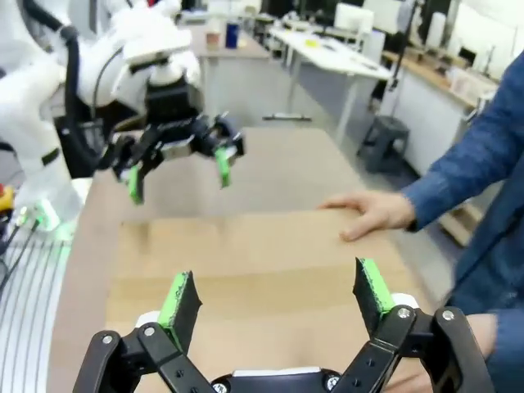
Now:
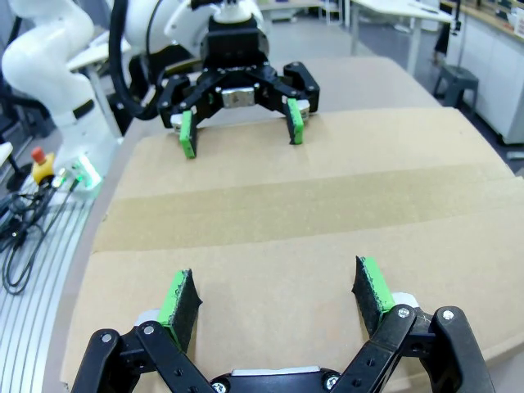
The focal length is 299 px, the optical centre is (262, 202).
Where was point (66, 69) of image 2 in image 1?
[38, 117]
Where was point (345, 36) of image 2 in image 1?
[284, 77]
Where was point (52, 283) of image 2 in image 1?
[20, 318]
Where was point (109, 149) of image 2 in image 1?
[67, 194]
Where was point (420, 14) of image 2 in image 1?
[359, 71]
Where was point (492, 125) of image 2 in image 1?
[418, 171]
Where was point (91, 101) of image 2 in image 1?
[56, 150]
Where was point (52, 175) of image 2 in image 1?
[11, 210]
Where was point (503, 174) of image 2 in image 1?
[393, 263]
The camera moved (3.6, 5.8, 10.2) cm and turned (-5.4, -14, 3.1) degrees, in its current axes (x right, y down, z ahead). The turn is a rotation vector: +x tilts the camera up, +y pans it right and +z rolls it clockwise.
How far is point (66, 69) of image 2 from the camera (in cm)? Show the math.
In image 1: (38, 117)
Lens distortion: too large to triangulate
Depth by eye ≈ 44.8 cm
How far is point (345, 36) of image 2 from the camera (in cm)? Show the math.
In image 1: (284, 77)
Lens distortion: too large to triangulate
Depth by eye ≈ 304.1 cm
